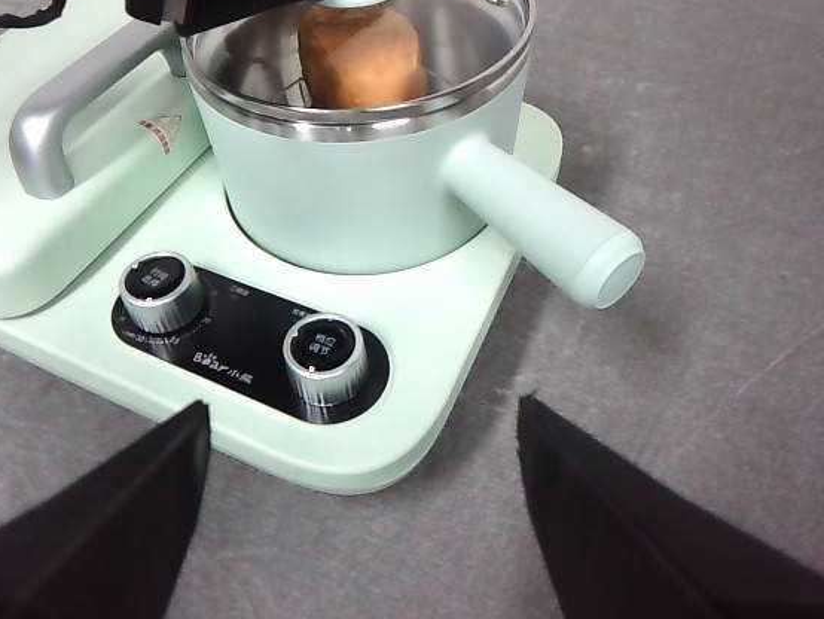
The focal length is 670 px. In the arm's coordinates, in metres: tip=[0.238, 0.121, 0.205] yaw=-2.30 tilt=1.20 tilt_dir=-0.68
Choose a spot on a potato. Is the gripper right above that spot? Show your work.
Potato: at (359, 54)
Where the gripper would land: below the image
Gap right in the image ~ -0.006 m
Gap up in the image ~ 0.211 m
Image right, in the arm's axes = (cos(yaw), sin(yaw)) = (cos(-2.30), sin(-2.30)) = (-0.666, -0.746)
Image up, in the arm's axes = (-sin(yaw), cos(yaw)) = (0.746, -0.666)
Move = gap right * image right + gap up * image up = -0.006 * (-0.666, -0.746) + 0.211 * (0.746, -0.666) = (0.161, -0.136) m
New position = tip + move = (0.238, 0.121) + (0.161, -0.136) = (0.399, -0.015) m
Distance to move = sqrt(0.161**2 + (-0.136)**2) = 0.211 m
Lined up (within 0.02 m)? 0.211 >= 0.02, so no
